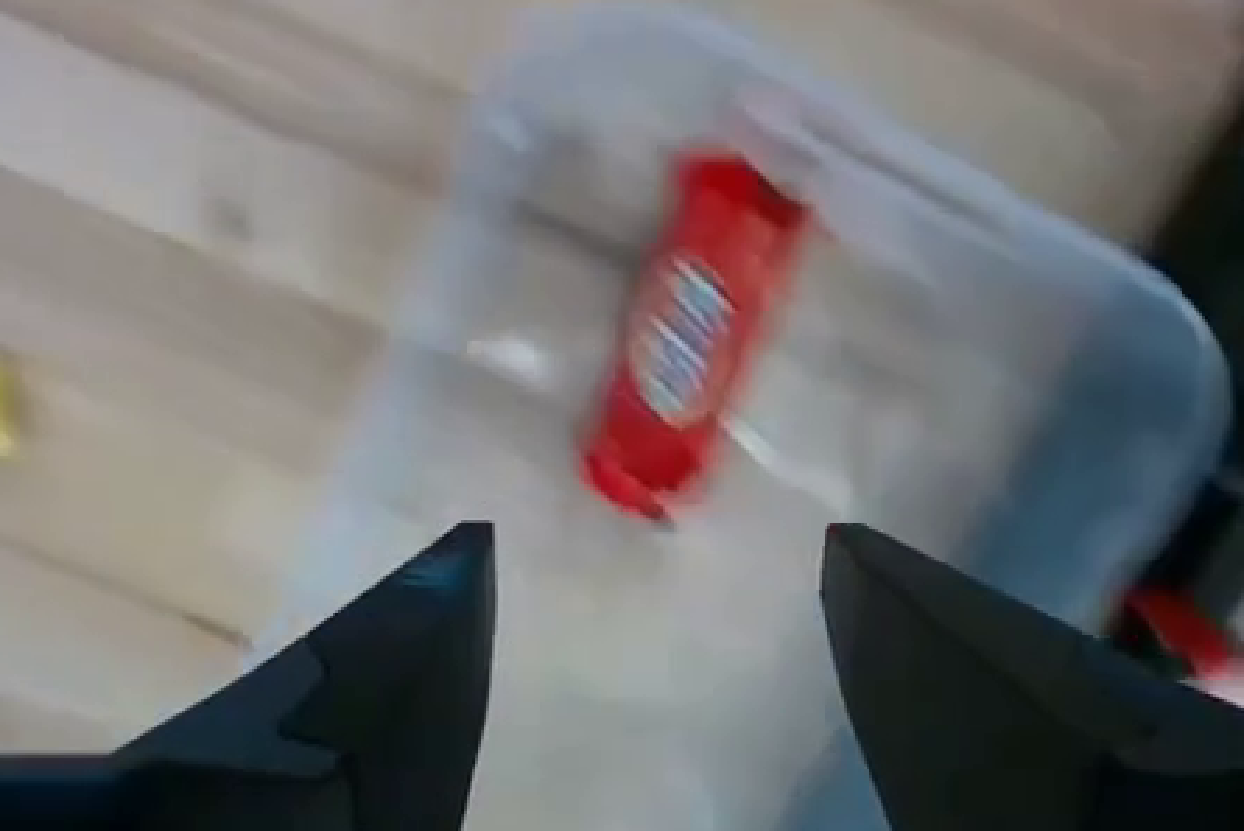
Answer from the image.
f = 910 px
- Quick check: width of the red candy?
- I'd say 3.0 centimetres.
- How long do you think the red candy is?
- It measures roughly 8.6 centimetres.
